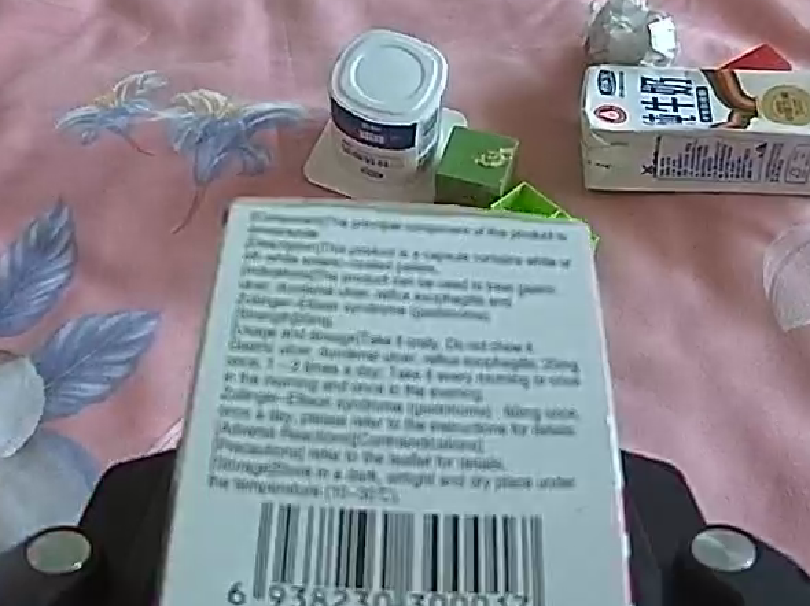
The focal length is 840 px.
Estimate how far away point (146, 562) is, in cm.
7.7
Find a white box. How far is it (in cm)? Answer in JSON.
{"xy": [652, 125], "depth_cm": 36.0}
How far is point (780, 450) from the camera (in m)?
0.290
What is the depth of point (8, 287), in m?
0.370
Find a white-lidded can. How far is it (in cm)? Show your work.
Position in the image: (386, 88)
Edge pixels: (329, 100), (442, 116)
Size in pixels = sqrt((442 - 329)^2 + (116 - 100)^2) = 114 px
Real size ≈ 4.7 cm
Distance = focal length * real size / size in pixels = 840 * 4.7 / 114 = 34.6 cm
